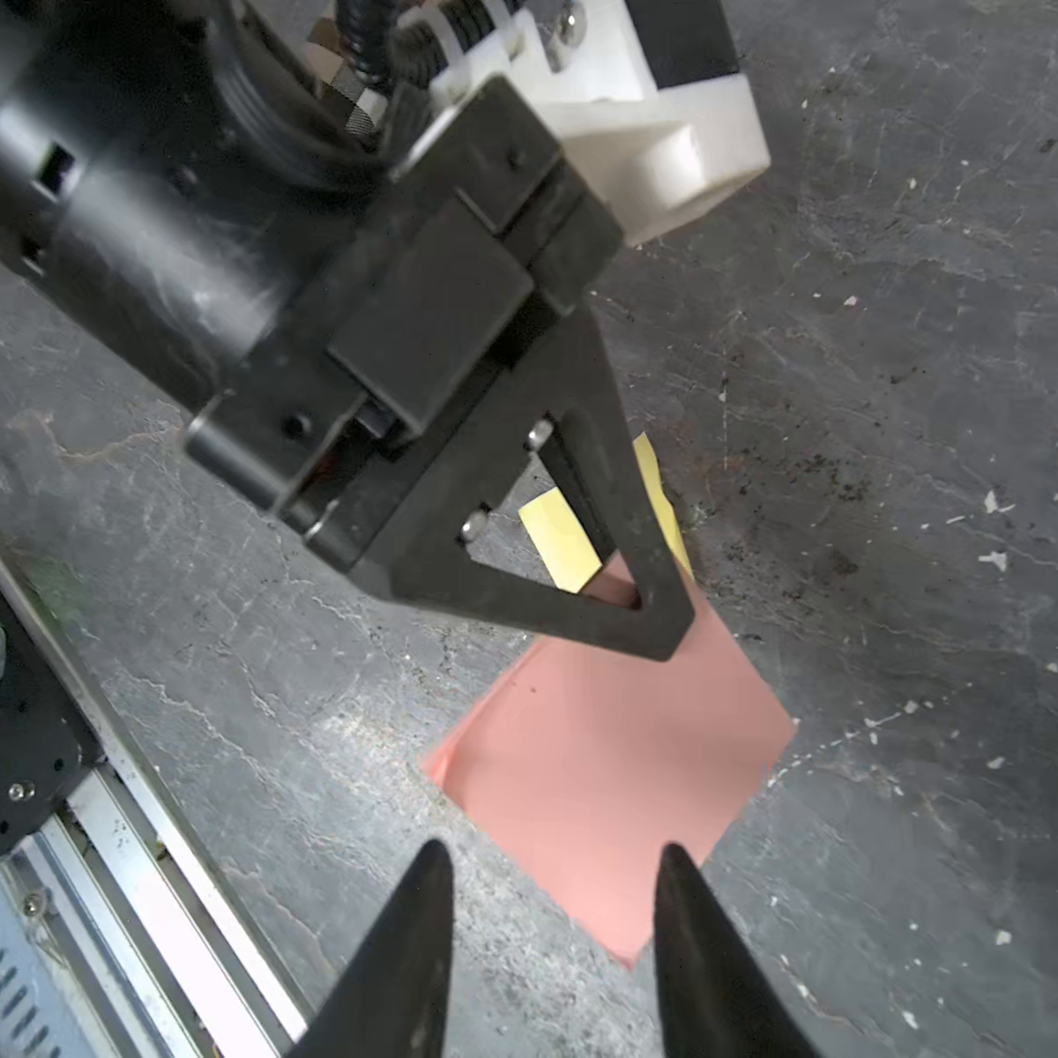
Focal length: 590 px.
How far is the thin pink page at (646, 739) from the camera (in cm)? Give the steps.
True span ≈ 7.3 cm
Opposite edges: (522, 866), (738, 646)
Span in the image = sqrt((738 - 522)^2 + (866 - 646)^2) = 308 px
Depth = focal length * true span / span in the image = 590 * 7.3 / 308 = 14.0 cm
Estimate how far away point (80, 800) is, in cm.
31.5
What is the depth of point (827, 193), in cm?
31.4
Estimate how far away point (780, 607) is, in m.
0.28
